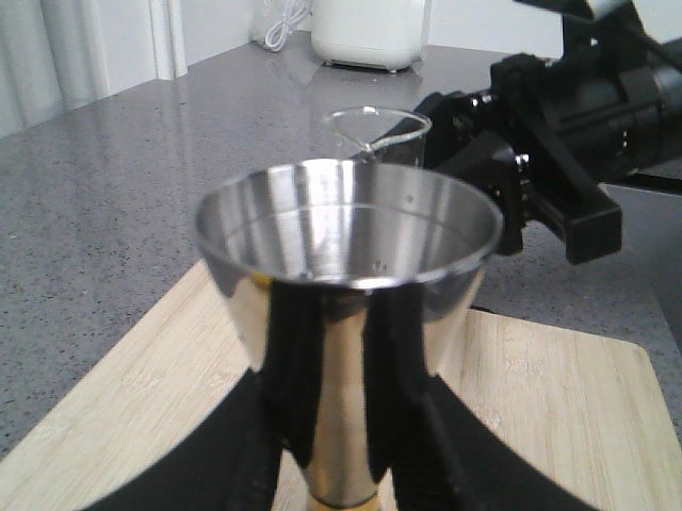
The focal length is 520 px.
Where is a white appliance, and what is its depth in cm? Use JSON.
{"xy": [372, 32], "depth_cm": 91.8}
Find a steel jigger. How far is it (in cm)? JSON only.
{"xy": [346, 228], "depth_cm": 10.6}
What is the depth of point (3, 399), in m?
0.26
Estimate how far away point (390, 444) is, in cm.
9.2
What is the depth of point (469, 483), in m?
0.06
